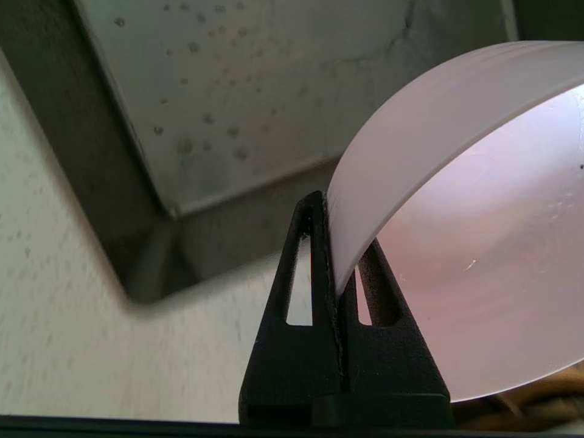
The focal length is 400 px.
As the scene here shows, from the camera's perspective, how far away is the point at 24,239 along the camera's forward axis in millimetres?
223

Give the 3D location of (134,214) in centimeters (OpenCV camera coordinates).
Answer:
(-13.4, -0.4, 33.6)

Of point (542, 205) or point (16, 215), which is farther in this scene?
point (16, 215)

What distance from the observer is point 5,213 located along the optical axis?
0.717 feet

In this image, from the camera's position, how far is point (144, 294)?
10.27 inches

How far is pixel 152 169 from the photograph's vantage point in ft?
1.415

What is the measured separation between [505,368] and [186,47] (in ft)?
1.348

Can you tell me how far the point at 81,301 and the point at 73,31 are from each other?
0.277 m

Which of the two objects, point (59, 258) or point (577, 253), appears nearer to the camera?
point (577, 253)

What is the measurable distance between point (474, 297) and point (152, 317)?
0.185 m

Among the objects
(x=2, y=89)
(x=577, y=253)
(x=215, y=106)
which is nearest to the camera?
(x=577, y=253)

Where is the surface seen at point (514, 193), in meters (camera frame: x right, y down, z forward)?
(0.090, -0.010, 0.160)

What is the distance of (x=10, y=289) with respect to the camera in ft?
0.736

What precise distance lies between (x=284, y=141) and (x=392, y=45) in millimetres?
173

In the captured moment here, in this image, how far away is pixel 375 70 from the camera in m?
0.469

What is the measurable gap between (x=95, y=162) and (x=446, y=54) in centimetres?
41.9

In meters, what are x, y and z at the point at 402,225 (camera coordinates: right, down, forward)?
(0.045, 0.003, 0.162)

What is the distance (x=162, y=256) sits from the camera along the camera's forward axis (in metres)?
0.329

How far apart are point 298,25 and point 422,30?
6.03 inches

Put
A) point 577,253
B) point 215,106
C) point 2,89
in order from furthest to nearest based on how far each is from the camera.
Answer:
point 215,106 → point 2,89 → point 577,253

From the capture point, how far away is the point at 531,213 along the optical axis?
0.533ft

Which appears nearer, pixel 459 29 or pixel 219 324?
pixel 219 324

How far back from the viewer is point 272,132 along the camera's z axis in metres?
0.452
